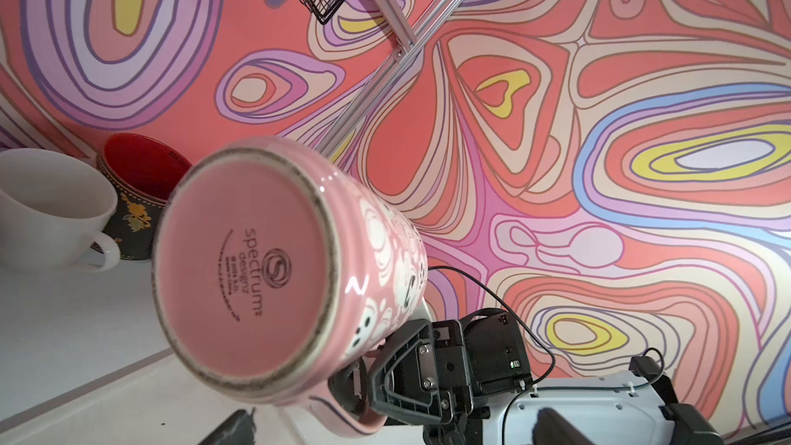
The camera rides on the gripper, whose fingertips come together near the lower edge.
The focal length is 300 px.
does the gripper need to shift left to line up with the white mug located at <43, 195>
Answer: Yes
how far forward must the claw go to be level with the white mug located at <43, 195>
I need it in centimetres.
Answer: 22.8 centimetres more.
